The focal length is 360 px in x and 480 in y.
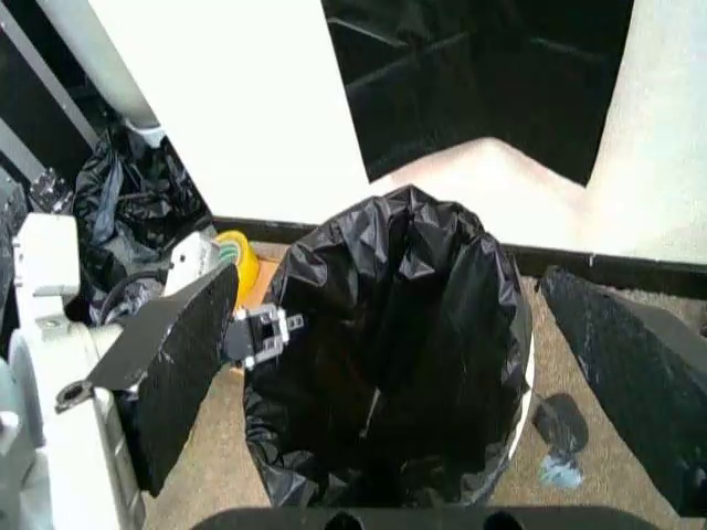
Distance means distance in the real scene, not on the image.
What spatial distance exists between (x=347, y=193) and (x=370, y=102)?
0.723 feet

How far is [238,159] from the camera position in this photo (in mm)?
710

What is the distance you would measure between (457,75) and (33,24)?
120.9 cm

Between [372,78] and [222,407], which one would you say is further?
[222,407]

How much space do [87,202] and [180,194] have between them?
0.951 feet

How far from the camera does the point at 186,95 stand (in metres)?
0.655

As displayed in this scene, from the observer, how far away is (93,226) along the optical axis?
0.976m

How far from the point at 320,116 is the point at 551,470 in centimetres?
50.2

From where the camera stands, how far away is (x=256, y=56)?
543mm

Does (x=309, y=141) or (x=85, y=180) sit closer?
(x=309, y=141)

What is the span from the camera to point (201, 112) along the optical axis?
0.666m

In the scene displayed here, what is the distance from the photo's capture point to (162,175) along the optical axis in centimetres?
98.4

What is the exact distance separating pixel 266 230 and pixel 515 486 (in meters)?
0.607

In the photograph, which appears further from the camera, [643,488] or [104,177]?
[104,177]

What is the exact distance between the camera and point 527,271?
59.4 cm

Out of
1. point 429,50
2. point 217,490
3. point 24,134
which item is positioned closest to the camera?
point 429,50

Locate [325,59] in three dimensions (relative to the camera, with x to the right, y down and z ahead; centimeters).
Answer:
(-3.4, -21.9, 50.2)

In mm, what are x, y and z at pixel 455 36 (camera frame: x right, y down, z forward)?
(114, -185, 382)

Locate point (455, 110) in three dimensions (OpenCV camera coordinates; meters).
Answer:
(0.131, -0.144, 0.440)

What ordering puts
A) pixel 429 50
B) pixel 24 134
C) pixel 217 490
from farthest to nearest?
pixel 24 134 → pixel 217 490 → pixel 429 50

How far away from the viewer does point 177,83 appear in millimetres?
642

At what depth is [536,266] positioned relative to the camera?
578 millimetres
